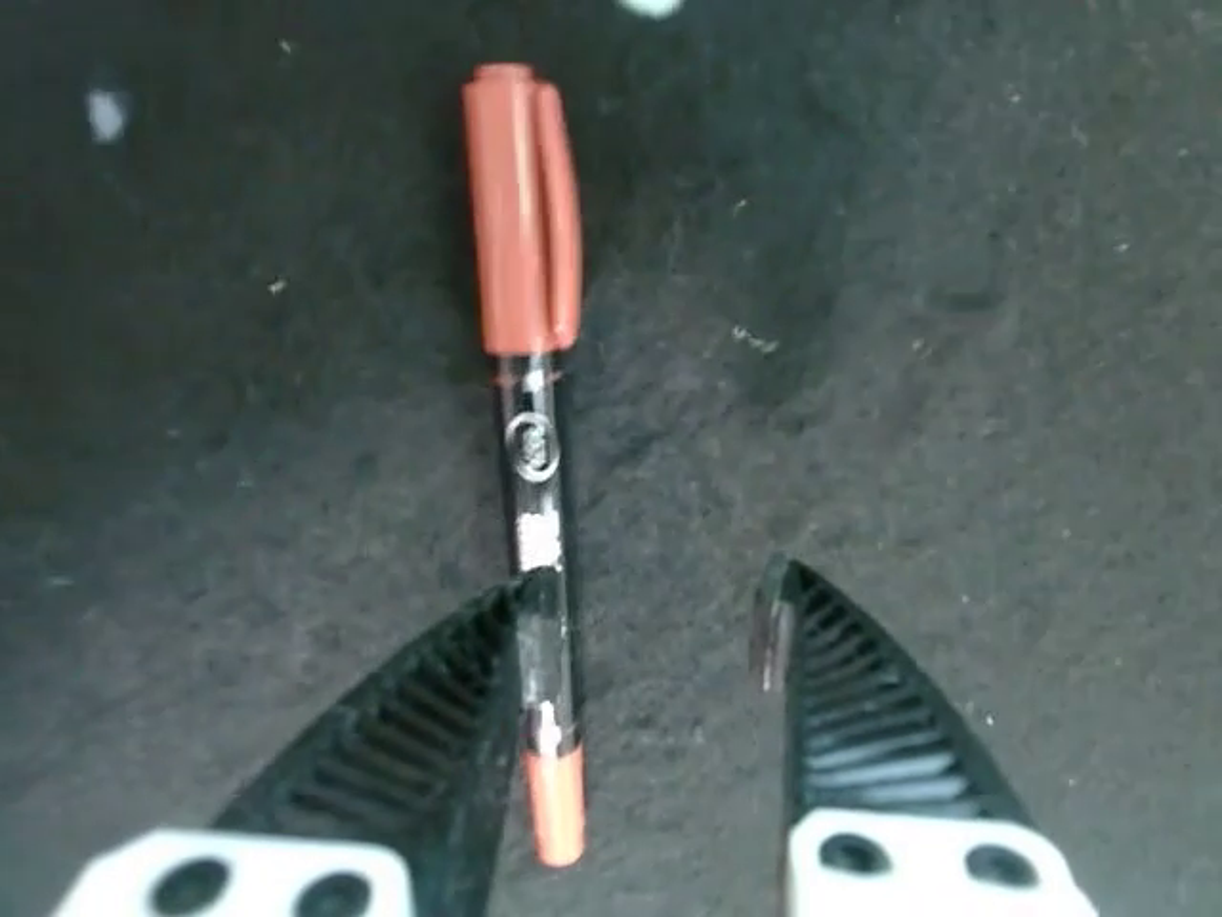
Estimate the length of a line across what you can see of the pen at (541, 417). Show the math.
Real size ≈ 14.3 cm
Edge pixels: (513, 66), (578, 858)
Size in pixels = √((578 − 513)² + (858 − 66)²) = 795 px
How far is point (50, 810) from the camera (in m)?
0.158
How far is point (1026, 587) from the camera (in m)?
0.181
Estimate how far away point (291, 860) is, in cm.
7.4
